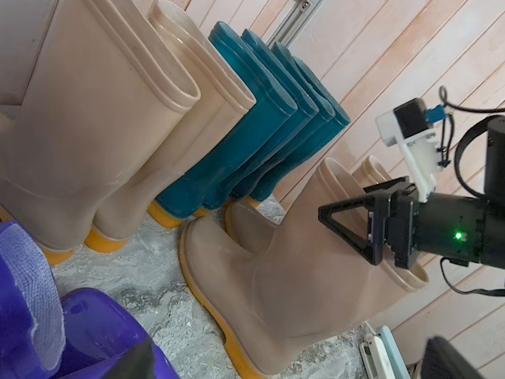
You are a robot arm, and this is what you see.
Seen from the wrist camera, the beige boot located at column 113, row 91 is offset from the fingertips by 14.6cm left.
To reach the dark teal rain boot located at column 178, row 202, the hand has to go left.
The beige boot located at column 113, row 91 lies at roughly 29.0cm from the camera.
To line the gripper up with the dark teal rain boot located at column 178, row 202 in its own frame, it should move 16.0cm left and 19.6cm down.
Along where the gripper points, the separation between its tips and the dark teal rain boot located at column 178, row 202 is 36.0cm.
